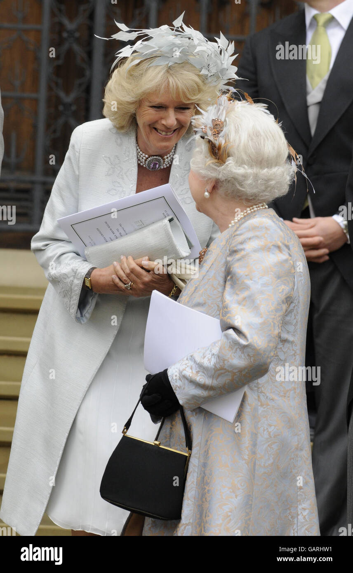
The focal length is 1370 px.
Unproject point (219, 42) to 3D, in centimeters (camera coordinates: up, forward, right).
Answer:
(84, 471, 15)

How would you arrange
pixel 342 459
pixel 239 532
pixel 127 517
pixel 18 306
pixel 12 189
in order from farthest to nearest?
pixel 12 189, pixel 18 306, pixel 342 459, pixel 127 517, pixel 239 532

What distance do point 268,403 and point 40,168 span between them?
778cm

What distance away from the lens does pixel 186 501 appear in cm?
372

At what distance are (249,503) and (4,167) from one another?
8539 millimetres

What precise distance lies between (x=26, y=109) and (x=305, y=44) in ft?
18.4

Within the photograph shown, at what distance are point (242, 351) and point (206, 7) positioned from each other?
781 centimetres

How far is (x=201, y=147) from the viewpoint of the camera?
3889mm

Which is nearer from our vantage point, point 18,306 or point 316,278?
point 316,278

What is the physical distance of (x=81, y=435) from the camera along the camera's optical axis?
4.68m

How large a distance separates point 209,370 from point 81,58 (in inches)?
338

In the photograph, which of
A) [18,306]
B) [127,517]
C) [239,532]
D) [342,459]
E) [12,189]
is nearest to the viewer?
[239,532]

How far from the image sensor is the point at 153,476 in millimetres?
3693

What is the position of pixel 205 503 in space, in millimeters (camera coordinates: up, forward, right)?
(-583, 3687, 78)

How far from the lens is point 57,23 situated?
11625mm

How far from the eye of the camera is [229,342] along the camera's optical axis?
3.47 m

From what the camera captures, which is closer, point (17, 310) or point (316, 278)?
point (316, 278)

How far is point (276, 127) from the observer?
3.79 meters

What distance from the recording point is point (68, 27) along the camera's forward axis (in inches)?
429

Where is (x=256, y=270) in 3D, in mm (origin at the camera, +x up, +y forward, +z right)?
(42, 3506, 204)

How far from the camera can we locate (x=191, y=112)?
4680 millimetres

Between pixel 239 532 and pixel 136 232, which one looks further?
pixel 136 232

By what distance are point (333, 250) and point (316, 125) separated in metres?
0.55
